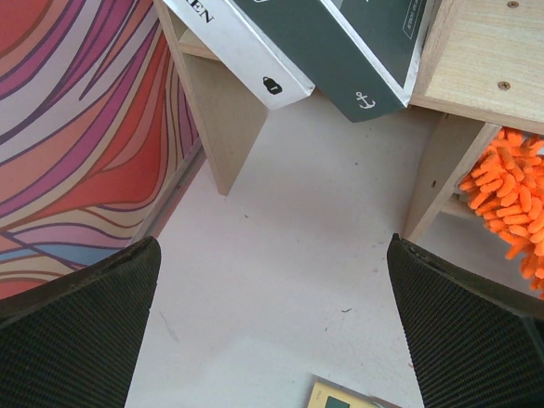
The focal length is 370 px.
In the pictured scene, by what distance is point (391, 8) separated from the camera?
208 mm

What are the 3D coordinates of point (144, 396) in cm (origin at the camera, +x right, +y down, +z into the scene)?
(-13.7, 20.7, 39.3)

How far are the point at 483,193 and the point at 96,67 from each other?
389 mm

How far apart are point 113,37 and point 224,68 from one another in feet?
0.408

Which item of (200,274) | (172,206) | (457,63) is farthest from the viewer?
(172,206)

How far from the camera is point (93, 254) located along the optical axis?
0.474 meters

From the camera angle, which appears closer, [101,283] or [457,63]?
[101,283]

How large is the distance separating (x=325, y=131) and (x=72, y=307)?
505 mm

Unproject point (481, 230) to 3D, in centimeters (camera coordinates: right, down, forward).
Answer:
(27.0, 3.5, 46.4)

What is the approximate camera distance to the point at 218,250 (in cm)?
47.1

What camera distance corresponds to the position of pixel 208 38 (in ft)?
0.694

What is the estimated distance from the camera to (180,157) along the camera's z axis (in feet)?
1.953

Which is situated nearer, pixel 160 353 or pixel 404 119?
pixel 160 353

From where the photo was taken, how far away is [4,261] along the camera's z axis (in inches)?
14.04

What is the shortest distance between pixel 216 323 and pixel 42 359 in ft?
1.205

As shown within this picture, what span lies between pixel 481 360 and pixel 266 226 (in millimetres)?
407

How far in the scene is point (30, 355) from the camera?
72 mm

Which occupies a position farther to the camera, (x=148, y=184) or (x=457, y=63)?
(x=148, y=184)

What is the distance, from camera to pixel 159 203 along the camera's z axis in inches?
22.26

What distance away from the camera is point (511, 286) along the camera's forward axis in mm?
428

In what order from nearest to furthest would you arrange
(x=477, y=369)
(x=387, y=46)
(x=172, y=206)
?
(x=477, y=369) < (x=387, y=46) < (x=172, y=206)

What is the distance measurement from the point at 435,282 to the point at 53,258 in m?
0.429

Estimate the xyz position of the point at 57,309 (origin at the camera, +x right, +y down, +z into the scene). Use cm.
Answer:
(-4.7, 2.3, 8.0)
